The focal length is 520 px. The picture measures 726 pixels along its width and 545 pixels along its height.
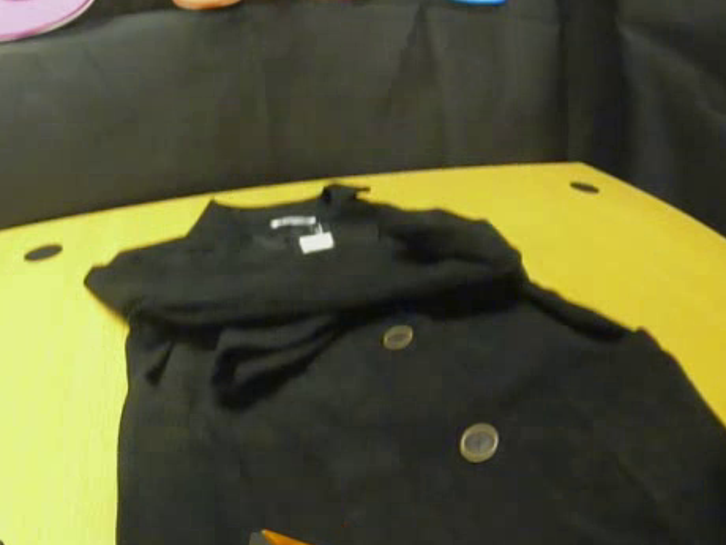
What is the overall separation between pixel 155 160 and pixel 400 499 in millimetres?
649

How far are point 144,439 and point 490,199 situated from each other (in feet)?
1.96

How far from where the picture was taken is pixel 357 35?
727 millimetres

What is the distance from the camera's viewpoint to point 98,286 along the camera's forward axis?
386 mm

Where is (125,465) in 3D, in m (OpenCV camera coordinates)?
(-0.116, 0.115, 0.220)

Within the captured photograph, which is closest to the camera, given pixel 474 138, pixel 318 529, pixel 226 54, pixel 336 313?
pixel 318 529

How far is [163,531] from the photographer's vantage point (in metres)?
0.18

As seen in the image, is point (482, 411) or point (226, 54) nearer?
point (482, 411)

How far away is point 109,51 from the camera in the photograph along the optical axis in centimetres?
59.7

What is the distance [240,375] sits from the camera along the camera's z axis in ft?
0.92

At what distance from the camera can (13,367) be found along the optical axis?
297mm

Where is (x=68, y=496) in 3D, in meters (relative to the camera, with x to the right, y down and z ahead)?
(-0.142, 0.135, 0.201)

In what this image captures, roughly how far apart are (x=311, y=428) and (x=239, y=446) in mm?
41

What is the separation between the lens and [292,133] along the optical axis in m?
0.76

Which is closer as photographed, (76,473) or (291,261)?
(76,473)

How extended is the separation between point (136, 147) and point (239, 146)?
156 millimetres

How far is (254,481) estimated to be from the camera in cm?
22.2

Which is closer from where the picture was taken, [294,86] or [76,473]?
[76,473]

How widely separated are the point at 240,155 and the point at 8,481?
63.6 cm

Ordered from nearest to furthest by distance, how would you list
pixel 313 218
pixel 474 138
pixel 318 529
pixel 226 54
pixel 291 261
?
1. pixel 318 529
2. pixel 291 261
3. pixel 313 218
4. pixel 226 54
5. pixel 474 138

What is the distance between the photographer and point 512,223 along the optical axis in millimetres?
612

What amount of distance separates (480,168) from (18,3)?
0.80m

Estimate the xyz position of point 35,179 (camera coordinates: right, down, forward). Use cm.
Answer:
(-46.6, -17.2, 61.2)
